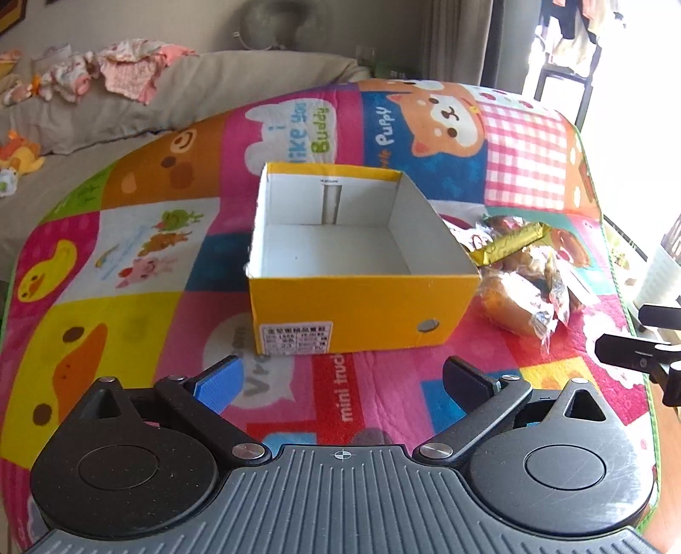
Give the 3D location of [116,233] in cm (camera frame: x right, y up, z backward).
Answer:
(-32.9, 7.2, -36.7)

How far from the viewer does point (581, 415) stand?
7.3 cm

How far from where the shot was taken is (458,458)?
2.30 inches

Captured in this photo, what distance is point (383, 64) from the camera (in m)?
0.868

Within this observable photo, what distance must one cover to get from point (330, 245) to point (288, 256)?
5.1 cm

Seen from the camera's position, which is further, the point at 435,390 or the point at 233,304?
the point at 233,304

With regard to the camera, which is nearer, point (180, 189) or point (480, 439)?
point (480, 439)

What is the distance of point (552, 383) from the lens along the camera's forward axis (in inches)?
9.33

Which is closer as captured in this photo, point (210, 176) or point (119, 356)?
point (119, 356)

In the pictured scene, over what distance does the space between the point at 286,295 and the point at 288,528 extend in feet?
0.505

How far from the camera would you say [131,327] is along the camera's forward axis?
0.746 feet

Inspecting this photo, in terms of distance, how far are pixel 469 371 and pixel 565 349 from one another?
24.5cm

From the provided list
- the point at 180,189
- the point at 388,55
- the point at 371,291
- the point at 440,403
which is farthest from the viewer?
the point at 388,55

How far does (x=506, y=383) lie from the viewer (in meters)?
0.094

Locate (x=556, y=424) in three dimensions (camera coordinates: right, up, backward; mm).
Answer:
(53, -35, -61)

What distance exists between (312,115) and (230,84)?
26.42 inches

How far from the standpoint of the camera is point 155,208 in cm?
38.1

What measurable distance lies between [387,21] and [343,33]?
0.187 meters

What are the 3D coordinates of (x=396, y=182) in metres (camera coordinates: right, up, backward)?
(0.061, 0.118, -0.353)

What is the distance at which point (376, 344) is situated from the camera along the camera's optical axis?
24.0cm

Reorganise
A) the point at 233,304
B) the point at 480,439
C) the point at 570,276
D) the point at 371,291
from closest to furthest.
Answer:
the point at 480,439
the point at 371,291
the point at 233,304
the point at 570,276

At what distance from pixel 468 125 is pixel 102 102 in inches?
47.34

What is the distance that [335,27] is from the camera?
2.989 ft
